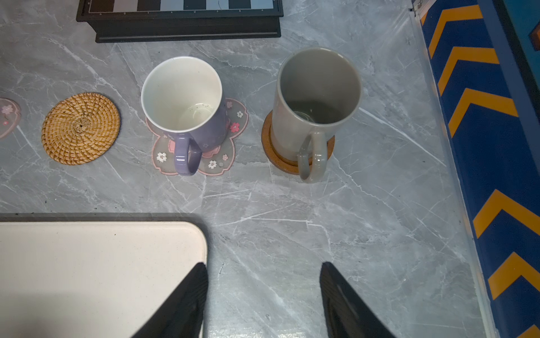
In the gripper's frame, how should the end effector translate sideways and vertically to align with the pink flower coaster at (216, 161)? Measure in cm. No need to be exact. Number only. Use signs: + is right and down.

(-7, 4)

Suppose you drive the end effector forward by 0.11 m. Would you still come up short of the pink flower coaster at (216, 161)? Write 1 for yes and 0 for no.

1

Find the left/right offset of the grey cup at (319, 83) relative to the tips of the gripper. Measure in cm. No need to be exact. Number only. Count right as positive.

7

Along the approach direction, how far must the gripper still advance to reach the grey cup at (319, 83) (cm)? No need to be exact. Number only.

18

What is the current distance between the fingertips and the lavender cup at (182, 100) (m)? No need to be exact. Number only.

0.24

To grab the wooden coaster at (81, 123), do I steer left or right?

left

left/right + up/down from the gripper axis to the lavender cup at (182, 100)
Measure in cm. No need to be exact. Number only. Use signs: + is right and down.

(-11, -4)

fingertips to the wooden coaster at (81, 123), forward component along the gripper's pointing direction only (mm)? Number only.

217

